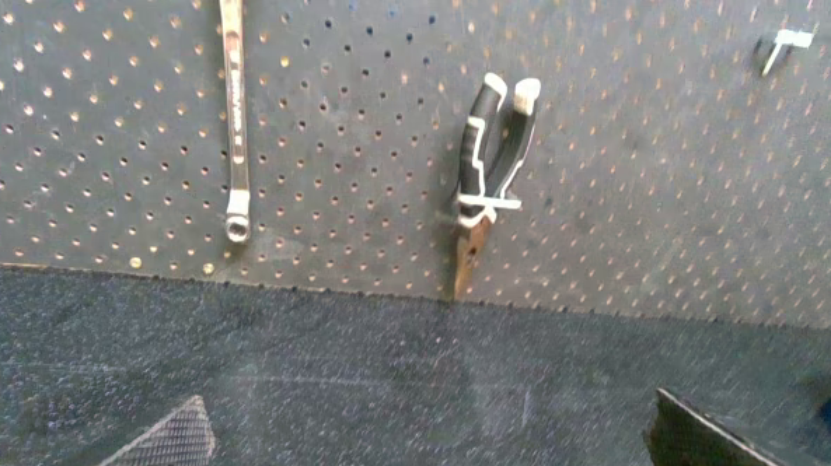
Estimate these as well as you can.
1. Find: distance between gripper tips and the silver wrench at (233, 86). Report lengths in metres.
approximately 0.262 metres
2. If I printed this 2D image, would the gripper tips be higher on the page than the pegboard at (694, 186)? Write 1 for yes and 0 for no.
0
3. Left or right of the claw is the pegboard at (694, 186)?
right
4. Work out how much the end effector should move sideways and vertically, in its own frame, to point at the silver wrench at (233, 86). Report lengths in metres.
left 0.131 metres; up 0.041 metres
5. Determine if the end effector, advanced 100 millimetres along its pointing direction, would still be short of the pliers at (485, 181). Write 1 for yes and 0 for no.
1
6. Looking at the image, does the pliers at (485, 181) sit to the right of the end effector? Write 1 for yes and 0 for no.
1
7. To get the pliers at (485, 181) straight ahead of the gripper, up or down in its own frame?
down
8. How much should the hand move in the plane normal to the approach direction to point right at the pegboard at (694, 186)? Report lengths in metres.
right 0.200 metres; down 0.038 metres
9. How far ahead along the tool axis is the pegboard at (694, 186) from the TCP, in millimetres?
approximately 286 millimetres
